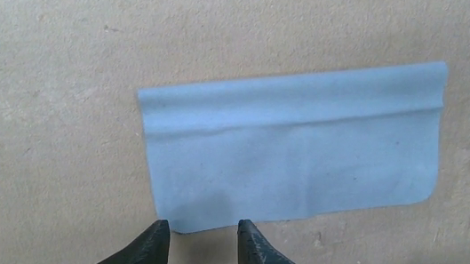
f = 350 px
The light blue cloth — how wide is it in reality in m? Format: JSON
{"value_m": 0.067}
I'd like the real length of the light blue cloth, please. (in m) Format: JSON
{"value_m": 0.138}
